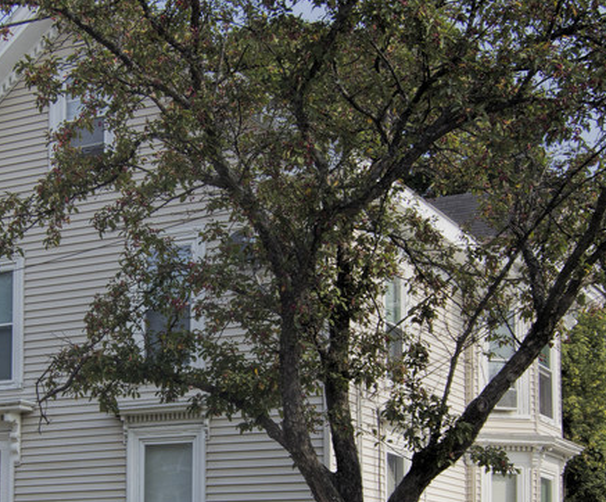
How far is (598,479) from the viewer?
1197 inches

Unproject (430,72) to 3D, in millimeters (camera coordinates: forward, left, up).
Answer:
(11198, -1102, 1543)

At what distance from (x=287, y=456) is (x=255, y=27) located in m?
7.02

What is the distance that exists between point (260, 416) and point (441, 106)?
3.16 m

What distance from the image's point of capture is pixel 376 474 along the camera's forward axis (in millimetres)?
17564

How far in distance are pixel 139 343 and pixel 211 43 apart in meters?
6.82

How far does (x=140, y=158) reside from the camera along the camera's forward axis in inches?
490

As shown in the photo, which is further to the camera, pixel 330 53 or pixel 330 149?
pixel 330 149

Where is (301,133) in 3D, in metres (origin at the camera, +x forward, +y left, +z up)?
(11.29, 0.01, 1.03)

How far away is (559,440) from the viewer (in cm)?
2234

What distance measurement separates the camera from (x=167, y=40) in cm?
1133

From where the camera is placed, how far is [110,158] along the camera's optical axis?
1194 cm

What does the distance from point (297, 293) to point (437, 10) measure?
2.64 m

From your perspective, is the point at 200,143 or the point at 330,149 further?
the point at 330,149

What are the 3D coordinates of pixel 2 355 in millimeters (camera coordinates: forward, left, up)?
(18779, 4491, -1560)

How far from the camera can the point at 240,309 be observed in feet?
39.9

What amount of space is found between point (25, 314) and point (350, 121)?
8.18 metres

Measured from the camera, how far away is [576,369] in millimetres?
29415

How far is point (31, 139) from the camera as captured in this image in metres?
19.2

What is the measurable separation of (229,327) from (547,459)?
26.4 feet
